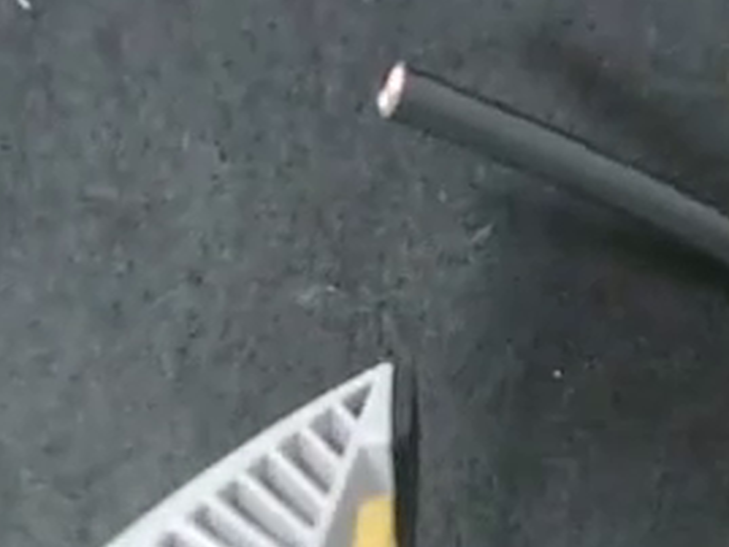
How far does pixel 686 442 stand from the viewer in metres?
0.140

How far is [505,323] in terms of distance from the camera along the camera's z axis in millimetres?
140

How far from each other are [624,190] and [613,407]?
25 mm

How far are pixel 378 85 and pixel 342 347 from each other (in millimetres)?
30

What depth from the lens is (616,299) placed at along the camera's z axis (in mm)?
138

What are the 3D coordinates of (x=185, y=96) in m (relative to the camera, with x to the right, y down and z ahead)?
(-0.020, -0.020, 0.140)

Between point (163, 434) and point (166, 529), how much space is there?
0.047 meters

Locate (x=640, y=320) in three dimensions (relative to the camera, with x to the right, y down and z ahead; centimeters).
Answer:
(3.1, 0.5, 13.8)

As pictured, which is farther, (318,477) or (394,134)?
(394,134)

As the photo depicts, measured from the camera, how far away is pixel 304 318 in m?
0.142

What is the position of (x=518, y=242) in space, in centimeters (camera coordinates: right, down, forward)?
(1.7, -0.3, 13.8)

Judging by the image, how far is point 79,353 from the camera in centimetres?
14.6

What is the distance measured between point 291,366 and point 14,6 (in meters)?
0.051

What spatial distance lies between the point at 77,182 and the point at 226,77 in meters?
0.021

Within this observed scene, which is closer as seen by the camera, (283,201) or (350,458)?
(350,458)

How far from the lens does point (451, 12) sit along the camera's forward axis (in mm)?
135

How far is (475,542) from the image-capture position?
0.145m

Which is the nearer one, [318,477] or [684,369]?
[318,477]

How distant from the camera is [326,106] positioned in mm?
138

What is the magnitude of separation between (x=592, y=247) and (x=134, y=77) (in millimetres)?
55

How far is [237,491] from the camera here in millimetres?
106
